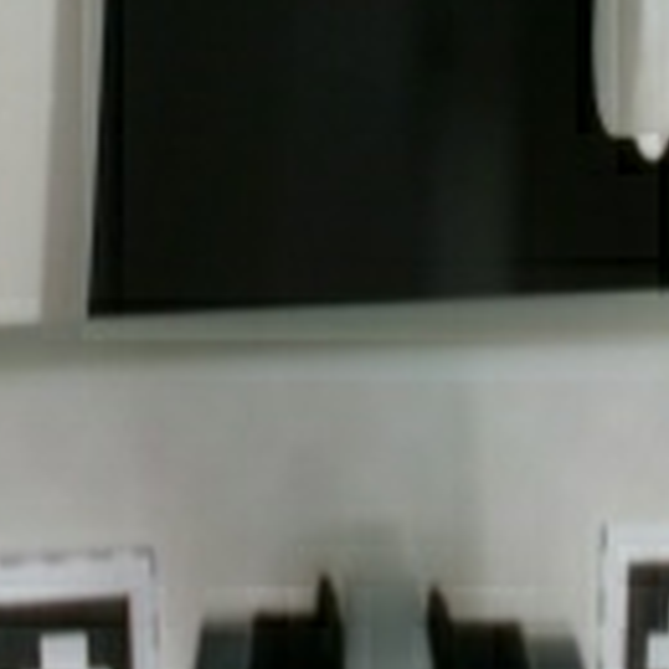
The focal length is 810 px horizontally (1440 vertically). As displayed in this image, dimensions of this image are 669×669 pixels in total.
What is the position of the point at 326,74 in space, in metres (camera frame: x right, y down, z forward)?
(-0.001, -0.028, 0.153)

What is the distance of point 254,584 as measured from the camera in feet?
0.364

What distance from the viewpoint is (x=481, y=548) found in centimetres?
11.0

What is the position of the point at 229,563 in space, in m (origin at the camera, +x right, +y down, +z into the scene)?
(-0.014, 0.017, 0.110)

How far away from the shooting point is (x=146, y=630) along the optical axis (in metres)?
0.111

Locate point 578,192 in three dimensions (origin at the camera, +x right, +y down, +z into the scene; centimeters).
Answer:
(4.7, -1.5, 15.7)

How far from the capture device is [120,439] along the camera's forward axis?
0.108 meters

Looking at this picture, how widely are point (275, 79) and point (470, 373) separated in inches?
2.43

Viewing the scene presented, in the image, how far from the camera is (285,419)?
0.355 feet

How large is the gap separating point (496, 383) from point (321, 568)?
27 millimetres

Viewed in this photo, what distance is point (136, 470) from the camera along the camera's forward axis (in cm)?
10.9

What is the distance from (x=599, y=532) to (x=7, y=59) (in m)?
0.093

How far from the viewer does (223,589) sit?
111 millimetres

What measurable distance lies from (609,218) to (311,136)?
0.059 m

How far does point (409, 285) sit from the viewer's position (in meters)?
0.158

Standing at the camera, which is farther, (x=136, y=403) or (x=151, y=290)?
(x=151, y=290)

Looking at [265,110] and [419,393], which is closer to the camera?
[419,393]

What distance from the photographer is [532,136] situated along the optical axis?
0.156 meters

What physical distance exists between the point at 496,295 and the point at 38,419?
8.8 centimetres
